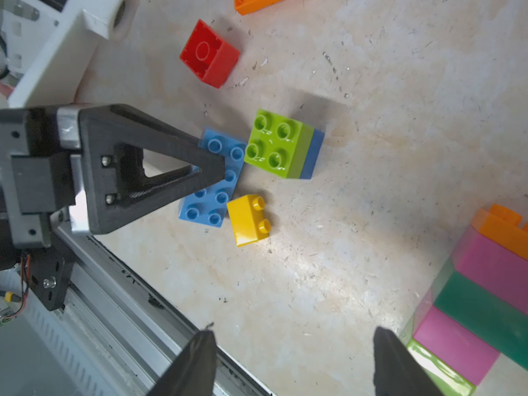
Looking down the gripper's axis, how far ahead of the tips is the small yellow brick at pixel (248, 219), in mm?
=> 101 millimetres.
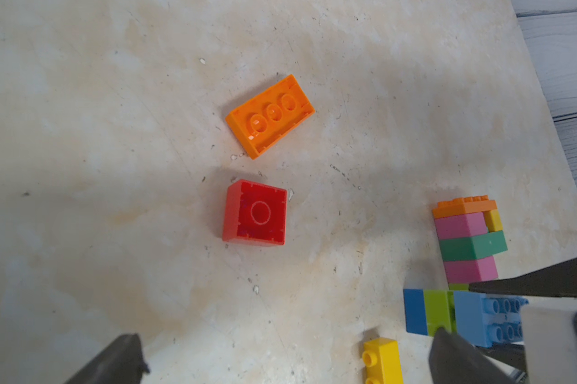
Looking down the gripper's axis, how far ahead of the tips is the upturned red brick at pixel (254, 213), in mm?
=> 84 millimetres.
